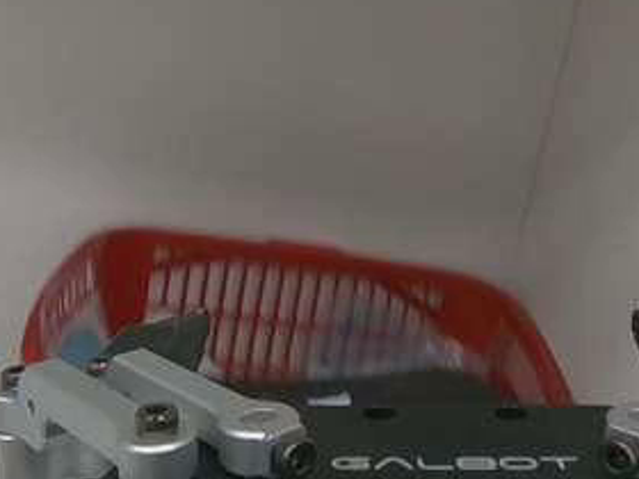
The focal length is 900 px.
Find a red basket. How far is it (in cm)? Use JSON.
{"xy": [302, 311], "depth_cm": 53.4}
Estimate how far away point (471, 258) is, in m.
0.55
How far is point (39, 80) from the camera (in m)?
0.50
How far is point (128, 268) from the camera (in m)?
0.51
